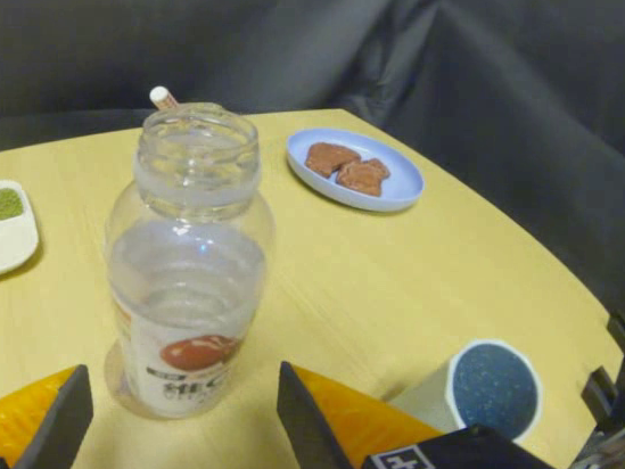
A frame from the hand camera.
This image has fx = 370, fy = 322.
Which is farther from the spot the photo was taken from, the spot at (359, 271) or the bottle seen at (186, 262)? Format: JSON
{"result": "spot at (359, 271)"}
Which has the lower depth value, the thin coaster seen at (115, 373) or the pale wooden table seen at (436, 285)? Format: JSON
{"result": "thin coaster"}
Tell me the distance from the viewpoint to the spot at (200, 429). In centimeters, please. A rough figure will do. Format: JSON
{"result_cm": 19}
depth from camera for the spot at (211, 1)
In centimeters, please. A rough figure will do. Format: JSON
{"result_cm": 50}
